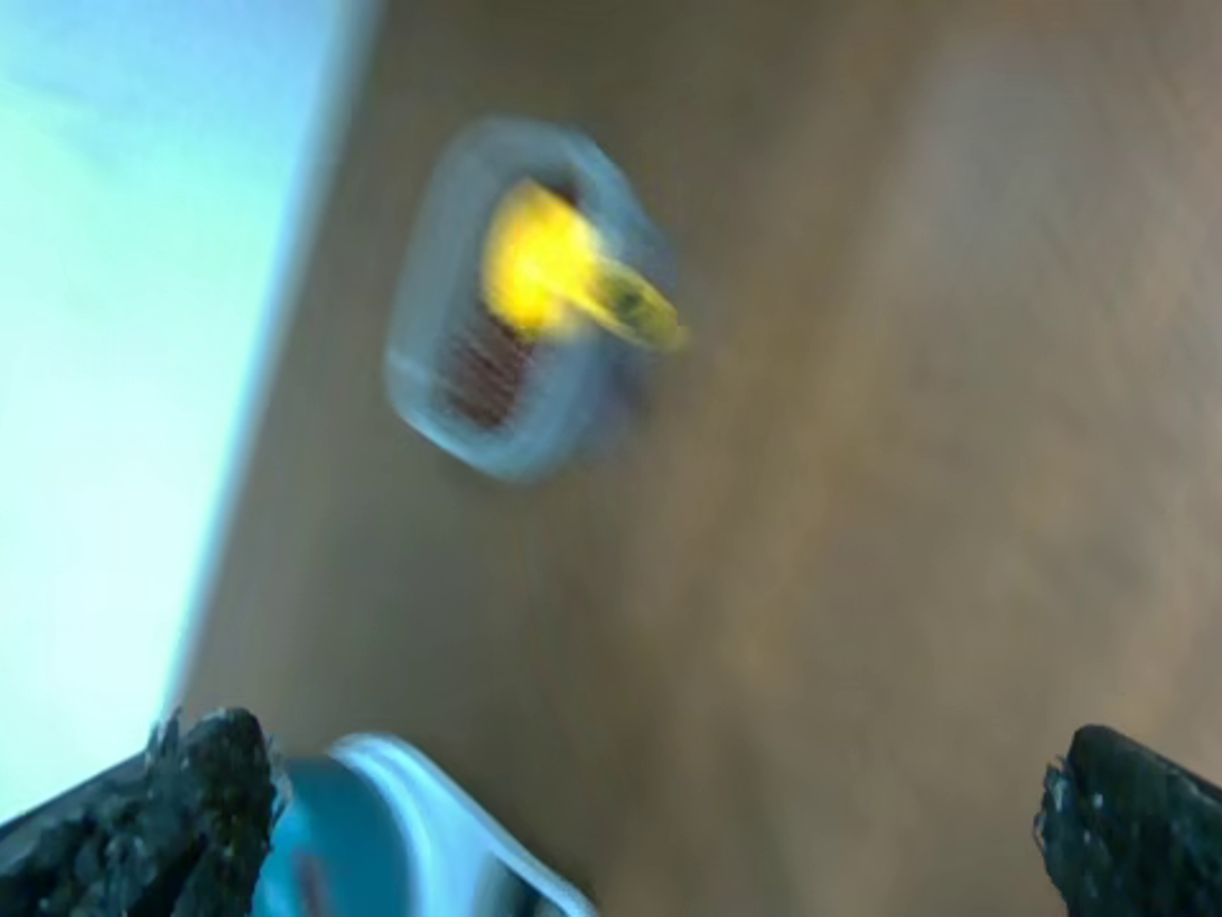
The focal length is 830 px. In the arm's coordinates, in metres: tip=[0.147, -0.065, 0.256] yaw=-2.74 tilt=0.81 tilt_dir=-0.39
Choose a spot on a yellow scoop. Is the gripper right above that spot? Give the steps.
Yellow scoop: pixel (561, 289)
Spot straight below the gripper: (1096, 615)
Error right in the picture ≈ -0.234 m
Error up in the picture ≈ 0.157 m
Picture right, in the arm's axes = (cos(yaw), sin(yaw)) = (cos(-2.74), sin(-2.74)) = (-0.920, -0.391)
Picture up, in the arm's axes = (-sin(yaw), cos(yaw)) = (0.391, -0.920)
Move = error right * picture right + error up * picture up = -0.234 * (-0.920, -0.391) + 0.157 * (0.391, -0.920) = (0.277, -0.053) m
Target = tip + move = (0.147, -0.065) + (0.277, -0.053) = (0.424, -0.118) m
Length of the move = sqrt(0.277^2 + (-0.053)^2) = 0.282 m
Lined up (within 0.02 m)? 0.282 >= 0.02, so no
